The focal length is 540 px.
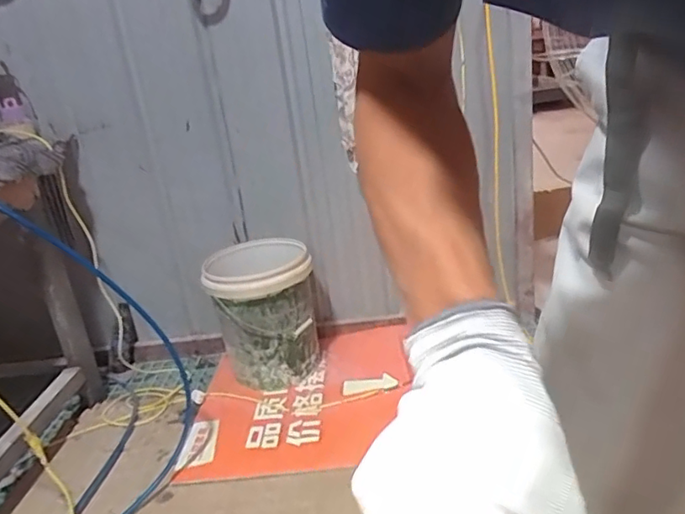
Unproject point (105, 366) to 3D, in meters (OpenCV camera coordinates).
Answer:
(-0.823, 0.379, 1.909)

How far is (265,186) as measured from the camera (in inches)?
67.21

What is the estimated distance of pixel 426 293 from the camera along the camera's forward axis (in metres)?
0.300

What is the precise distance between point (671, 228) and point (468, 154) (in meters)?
0.231

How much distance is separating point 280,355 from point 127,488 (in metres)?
0.505

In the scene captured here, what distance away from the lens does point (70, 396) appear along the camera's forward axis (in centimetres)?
163.9

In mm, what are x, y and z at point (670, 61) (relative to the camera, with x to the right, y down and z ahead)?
(269, -161, 436)

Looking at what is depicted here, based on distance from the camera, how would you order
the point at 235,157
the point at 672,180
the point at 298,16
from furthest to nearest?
the point at 235,157, the point at 298,16, the point at 672,180

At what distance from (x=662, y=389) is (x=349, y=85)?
1.143m

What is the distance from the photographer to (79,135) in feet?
5.474

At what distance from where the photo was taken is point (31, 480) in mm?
1469

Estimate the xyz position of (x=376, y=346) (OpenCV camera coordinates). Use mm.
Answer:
(105, 279, 1704)

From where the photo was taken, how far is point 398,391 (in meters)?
1.515

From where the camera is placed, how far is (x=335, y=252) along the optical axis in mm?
1856

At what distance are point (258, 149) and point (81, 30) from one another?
0.601 meters

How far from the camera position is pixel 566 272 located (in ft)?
1.869

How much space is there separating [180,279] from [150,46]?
728 millimetres

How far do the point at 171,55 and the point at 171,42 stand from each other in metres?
0.042

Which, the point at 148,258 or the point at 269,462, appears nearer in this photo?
the point at 269,462

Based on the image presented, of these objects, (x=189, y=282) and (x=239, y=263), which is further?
(x=189, y=282)

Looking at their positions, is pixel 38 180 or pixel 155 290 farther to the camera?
pixel 155 290

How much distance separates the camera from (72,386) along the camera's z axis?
5.346 ft

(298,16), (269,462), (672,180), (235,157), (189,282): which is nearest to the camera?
(672,180)
